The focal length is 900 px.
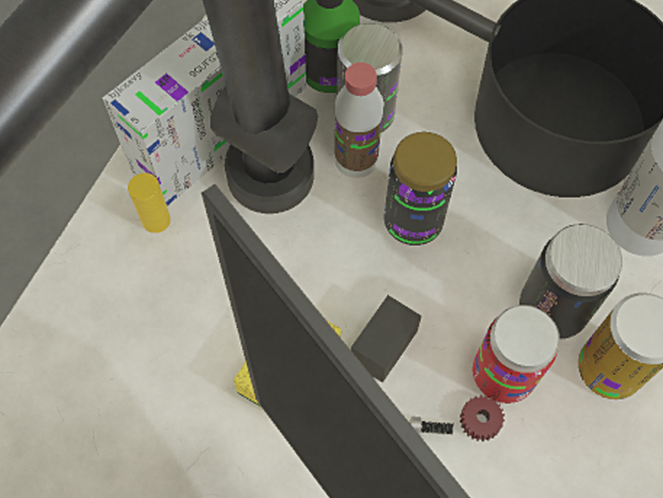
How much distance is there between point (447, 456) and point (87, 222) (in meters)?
0.44

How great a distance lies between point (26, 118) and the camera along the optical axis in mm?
511

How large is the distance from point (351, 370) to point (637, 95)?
2.459ft

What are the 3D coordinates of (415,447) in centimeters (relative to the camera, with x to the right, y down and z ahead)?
(3.4, 8.1, 36.7)

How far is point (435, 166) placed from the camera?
2.727 ft

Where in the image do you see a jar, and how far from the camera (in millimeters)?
(515,353), 777 millimeters

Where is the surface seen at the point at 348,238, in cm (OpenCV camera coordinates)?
(1.8, -1.1, 94.5)

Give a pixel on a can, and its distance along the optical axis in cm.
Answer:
[631, 346], 76.8 cm

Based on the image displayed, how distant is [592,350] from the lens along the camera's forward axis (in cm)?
83.3

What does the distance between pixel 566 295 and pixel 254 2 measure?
0.38 metres

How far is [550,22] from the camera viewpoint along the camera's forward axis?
0.99 meters

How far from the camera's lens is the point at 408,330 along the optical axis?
85.5cm

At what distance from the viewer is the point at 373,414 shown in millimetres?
382

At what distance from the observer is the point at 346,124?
2.908 ft

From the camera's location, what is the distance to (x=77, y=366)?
0.89m

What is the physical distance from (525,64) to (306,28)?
0.27m

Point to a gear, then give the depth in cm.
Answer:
[485, 410], 85.1 cm
